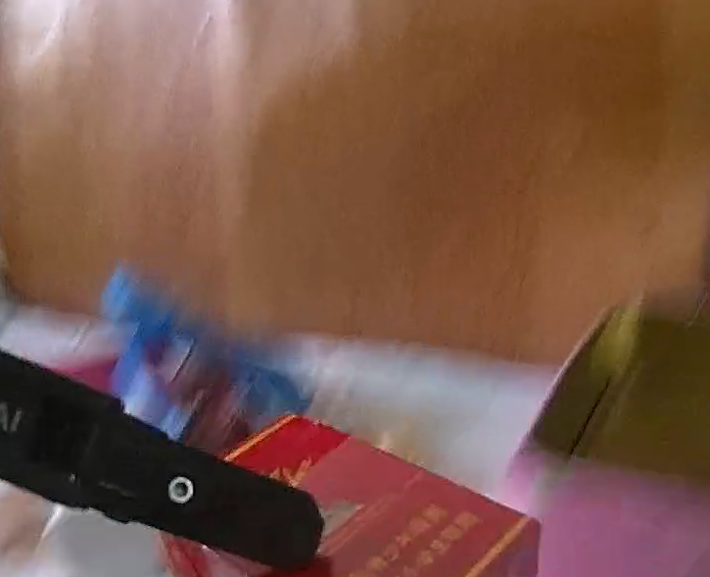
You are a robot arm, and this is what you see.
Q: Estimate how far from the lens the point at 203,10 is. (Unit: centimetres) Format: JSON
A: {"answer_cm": 58.5}
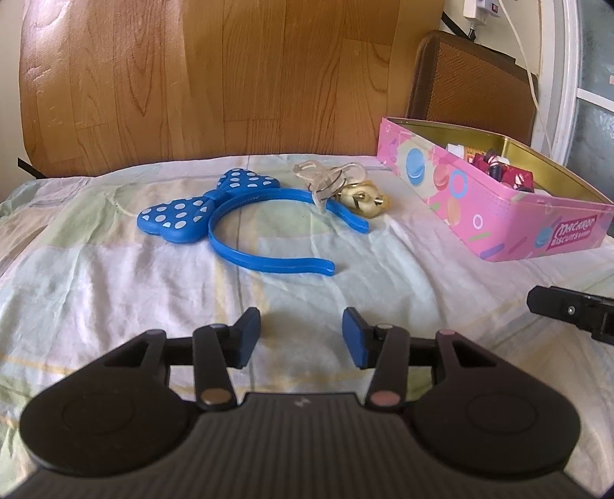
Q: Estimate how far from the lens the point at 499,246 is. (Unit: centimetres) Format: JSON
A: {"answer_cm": 20.9}
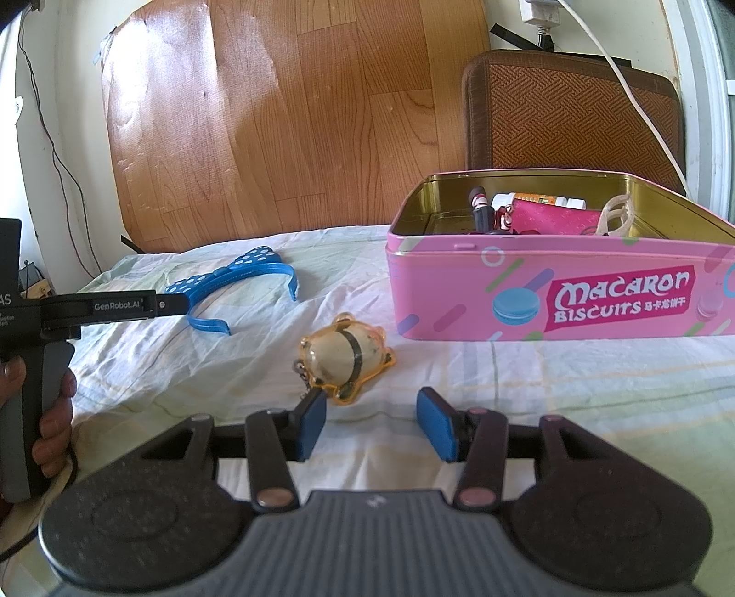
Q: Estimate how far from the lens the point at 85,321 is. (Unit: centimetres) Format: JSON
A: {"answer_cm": 15.5}
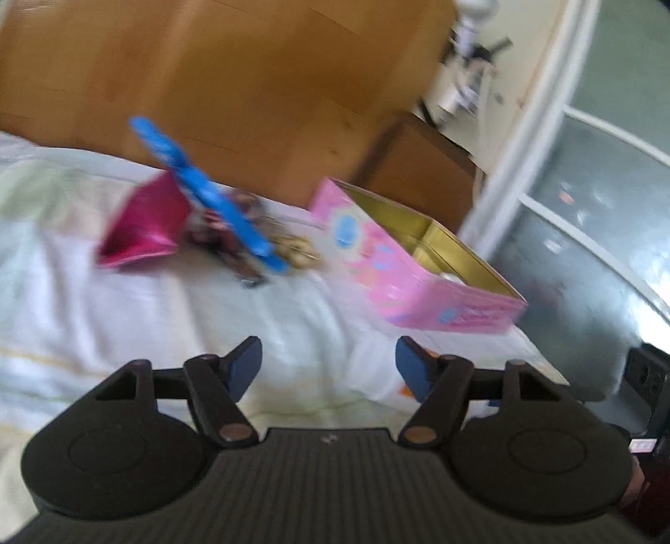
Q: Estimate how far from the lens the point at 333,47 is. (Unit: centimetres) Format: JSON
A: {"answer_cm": 39.8}
